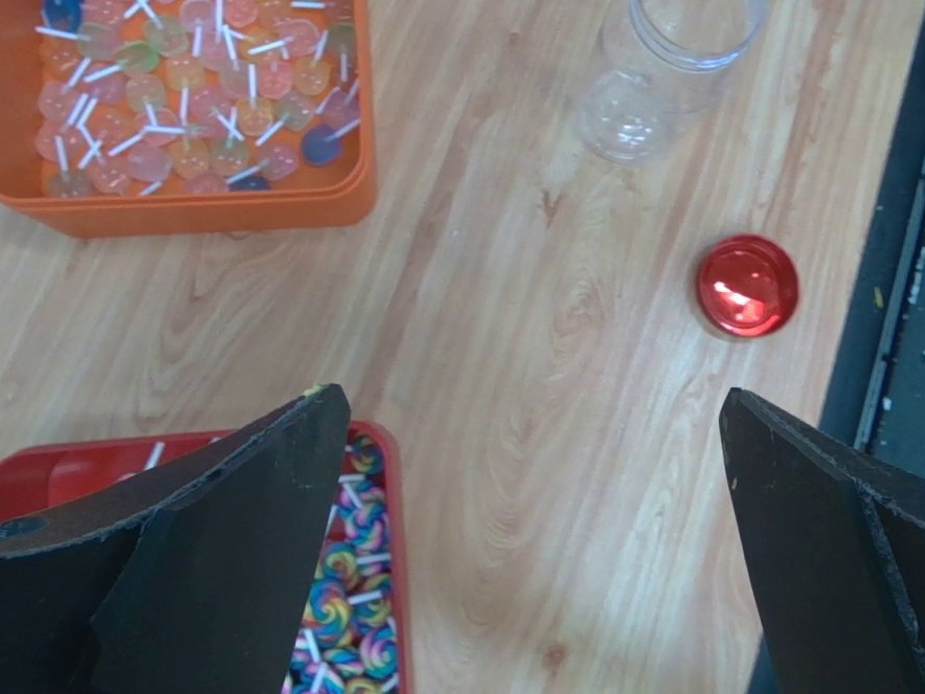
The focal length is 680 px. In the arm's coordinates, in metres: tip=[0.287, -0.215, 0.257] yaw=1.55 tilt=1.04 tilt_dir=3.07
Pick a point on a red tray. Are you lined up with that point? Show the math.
Red tray: at (49, 475)
Spot straight below the gripper: (495, 427)
Error right in the image ≈ -0.226 m
Error up in the image ≈ -0.029 m
Image right, in the arm's axes = (cos(yaw), sin(yaw)) = (cos(1.55), sin(1.55)) = (0.021, 1.000)
Image up, in the arm's axes = (-sin(yaw), cos(yaw)) = (-1.000, 0.021)
Move = error right × image right + error up × image up = -0.226 × (0.021, 1.000) + (-0.029) × (-1.000, 0.021) = (0.024, -0.227) m
Target = tip + move = (0.287, -0.215) + (0.024, -0.227) = (0.311, -0.442) m
Length of the move = √(0.024² + (-0.227)²) = 0.228 m
Lined up (within 0.02 m)? 0.228 ≥ 0.02, so no
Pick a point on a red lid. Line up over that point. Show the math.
Red lid: at (747, 284)
Spot straight below the gripper: (495, 427)
Error right in the image ≈ 0.156 m
Error up in the image ≈ 0.091 m
Image right, in the arm's axes = (cos(yaw), sin(yaw)) = (cos(1.55), sin(1.55)) = (0.021, 1.000)
Image up, in the arm's axes = (-sin(yaw), cos(yaw)) = (-1.000, 0.021)
Move = error right × image right + error up × image up = 0.156 × (0.021, 1.000) + 0.091 × (-1.000, 0.021) = (-0.088, 0.158) m
Target = tip + move = (0.287, -0.215) + (-0.088, 0.158) = (0.199, -0.057) m
Length of the move = √((-0.088)² + 0.158²) = 0.181 m
Lined up before moving (within 0.02 m)? 0.181 ≥ 0.02, so no
